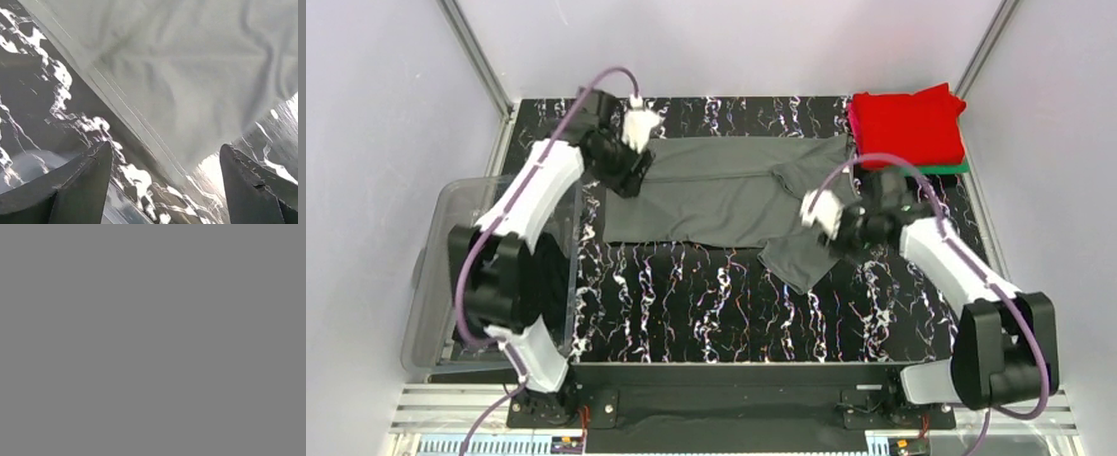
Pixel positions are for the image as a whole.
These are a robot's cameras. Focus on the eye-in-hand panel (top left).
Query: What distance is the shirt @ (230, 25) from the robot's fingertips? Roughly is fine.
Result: 208 mm.
